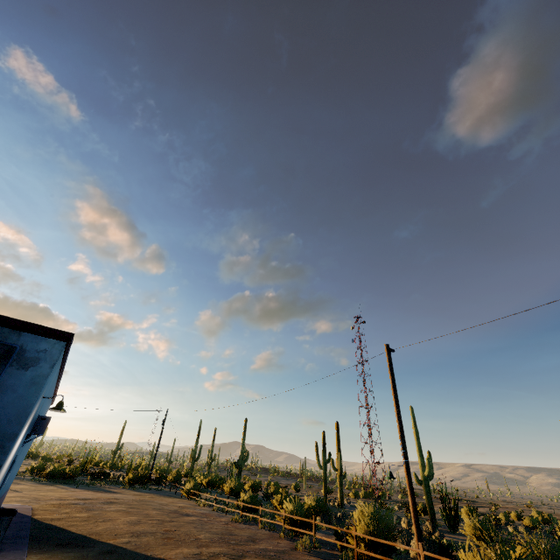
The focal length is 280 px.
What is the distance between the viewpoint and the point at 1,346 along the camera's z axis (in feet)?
22.7

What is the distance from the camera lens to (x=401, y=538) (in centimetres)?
1395

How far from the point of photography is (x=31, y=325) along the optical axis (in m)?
7.36

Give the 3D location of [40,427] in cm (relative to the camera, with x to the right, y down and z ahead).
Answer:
(-803, 495, 940)

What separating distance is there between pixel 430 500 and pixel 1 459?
33710 mm

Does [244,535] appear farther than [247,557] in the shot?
Yes

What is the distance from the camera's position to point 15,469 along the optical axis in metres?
11.7

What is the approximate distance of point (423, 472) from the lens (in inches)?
1101

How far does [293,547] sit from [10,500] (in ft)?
56.1

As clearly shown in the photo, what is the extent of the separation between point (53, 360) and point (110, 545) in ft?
22.0

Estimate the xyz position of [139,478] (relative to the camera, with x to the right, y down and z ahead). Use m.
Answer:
(-17.41, 24.57, 34.72)

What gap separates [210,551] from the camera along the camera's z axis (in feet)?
29.9

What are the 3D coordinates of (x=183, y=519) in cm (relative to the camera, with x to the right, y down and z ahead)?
(-527, 1305, 1527)

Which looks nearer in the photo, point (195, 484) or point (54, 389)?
point (54, 389)

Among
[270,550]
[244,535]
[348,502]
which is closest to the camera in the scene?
[270,550]

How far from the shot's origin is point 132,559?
788 cm

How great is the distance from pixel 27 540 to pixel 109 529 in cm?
312

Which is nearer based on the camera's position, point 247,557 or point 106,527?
point 247,557

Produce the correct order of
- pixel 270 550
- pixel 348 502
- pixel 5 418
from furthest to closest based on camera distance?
pixel 348 502
pixel 270 550
pixel 5 418

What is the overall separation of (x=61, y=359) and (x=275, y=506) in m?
25.1

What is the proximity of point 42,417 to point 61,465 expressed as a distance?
3673 cm

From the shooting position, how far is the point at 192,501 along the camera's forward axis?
85.8ft

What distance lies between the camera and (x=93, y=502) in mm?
17922
